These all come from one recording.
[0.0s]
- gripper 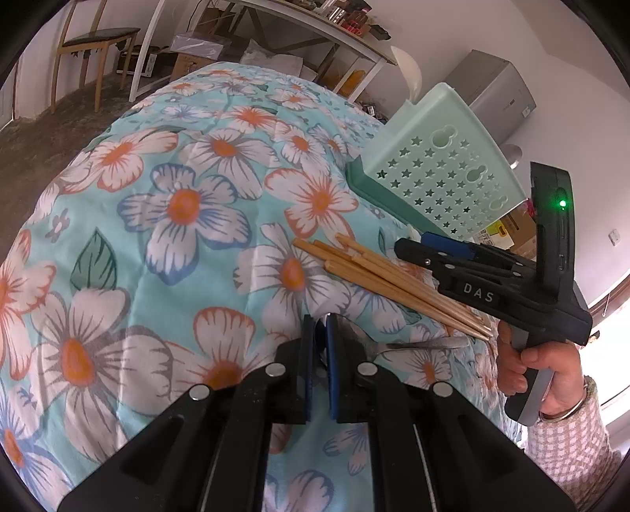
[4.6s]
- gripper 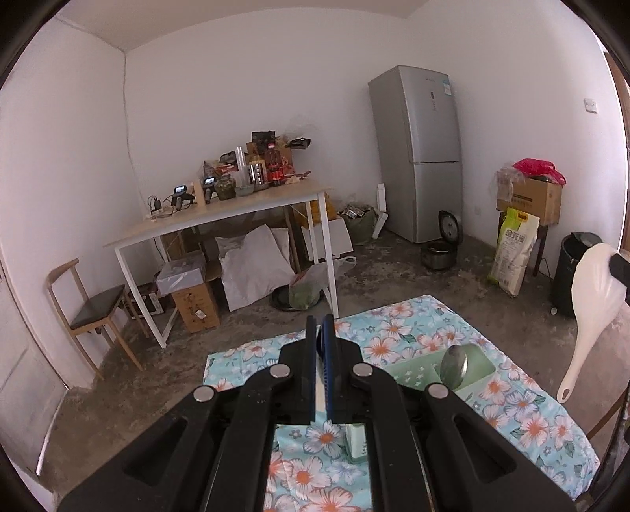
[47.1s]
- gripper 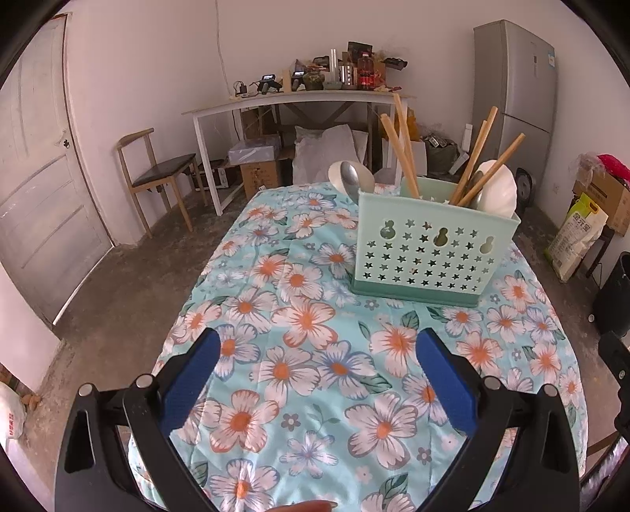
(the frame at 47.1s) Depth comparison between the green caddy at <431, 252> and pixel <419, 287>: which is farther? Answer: Pixel <419, 287>
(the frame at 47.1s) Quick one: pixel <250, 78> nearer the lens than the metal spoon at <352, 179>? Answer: No
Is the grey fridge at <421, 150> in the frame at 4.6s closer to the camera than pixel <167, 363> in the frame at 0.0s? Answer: No
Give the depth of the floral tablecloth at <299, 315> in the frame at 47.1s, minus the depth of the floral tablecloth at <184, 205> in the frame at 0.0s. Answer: 159 mm
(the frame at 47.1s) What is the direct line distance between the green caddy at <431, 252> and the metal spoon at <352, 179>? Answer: 115 mm
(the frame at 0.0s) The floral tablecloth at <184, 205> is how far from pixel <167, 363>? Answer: 72 mm
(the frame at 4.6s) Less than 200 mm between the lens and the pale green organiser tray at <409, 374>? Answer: No
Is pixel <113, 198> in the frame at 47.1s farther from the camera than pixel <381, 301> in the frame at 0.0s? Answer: Yes
